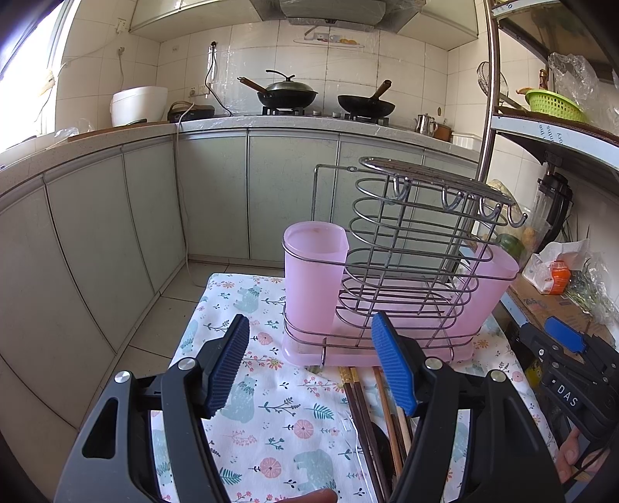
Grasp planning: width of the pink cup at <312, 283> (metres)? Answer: 0.05
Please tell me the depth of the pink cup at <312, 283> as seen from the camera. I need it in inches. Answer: 8
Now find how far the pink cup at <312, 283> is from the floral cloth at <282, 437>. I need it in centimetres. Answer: 17
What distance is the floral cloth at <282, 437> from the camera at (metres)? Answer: 0.19
